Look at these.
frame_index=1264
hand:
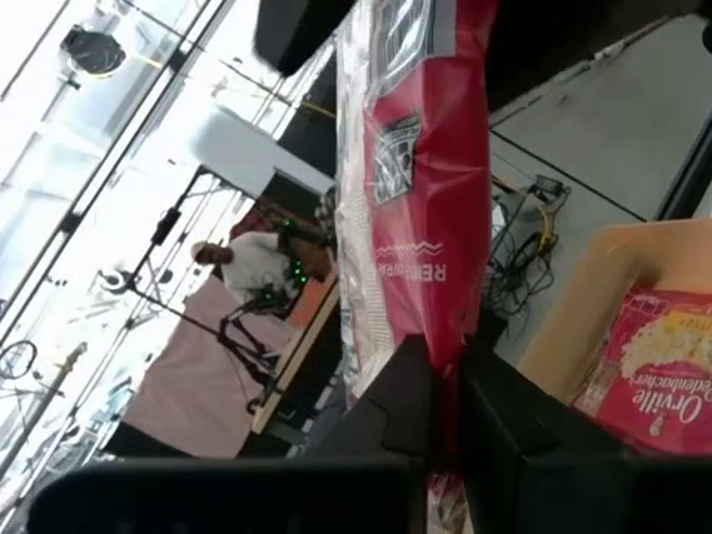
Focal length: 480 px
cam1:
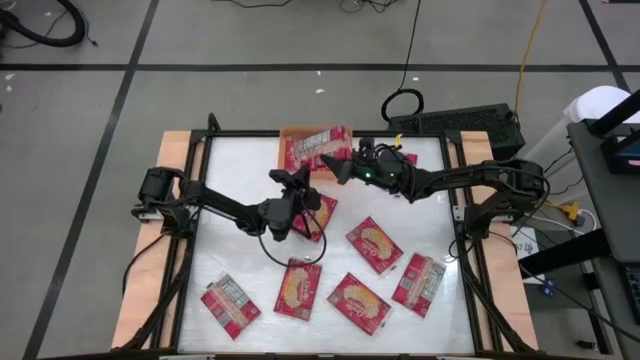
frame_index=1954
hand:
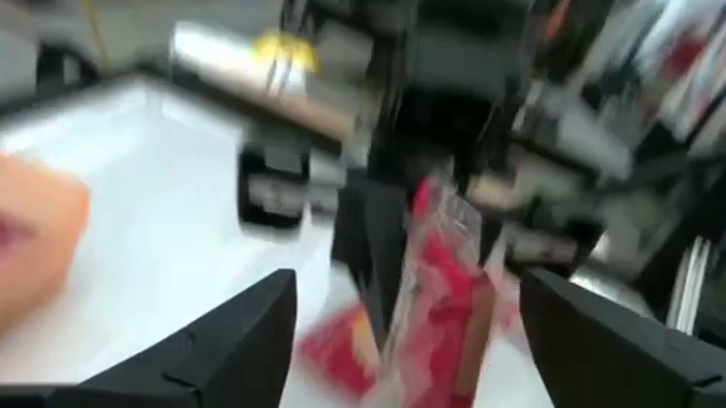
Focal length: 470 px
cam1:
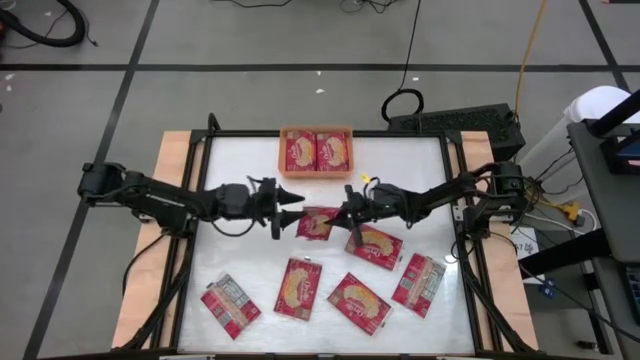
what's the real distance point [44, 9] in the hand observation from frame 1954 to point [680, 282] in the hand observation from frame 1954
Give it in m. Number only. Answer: 3.55
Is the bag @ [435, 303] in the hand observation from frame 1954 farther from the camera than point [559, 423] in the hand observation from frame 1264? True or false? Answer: True
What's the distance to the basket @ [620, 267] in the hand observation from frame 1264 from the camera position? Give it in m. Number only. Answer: 0.36
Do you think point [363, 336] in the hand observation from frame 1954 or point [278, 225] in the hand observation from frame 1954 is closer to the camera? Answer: point [278, 225] in the hand observation from frame 1954
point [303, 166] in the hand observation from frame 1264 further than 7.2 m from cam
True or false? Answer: False
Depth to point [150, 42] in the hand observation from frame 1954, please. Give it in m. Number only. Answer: 3.06
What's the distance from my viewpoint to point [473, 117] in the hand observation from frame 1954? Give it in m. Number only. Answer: 0.22
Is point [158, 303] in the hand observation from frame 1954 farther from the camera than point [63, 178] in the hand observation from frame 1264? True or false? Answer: False
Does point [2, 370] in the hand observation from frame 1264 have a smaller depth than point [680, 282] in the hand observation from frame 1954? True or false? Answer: False
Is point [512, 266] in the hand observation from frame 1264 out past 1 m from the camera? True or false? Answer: True
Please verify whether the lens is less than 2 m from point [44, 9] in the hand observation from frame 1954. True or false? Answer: False
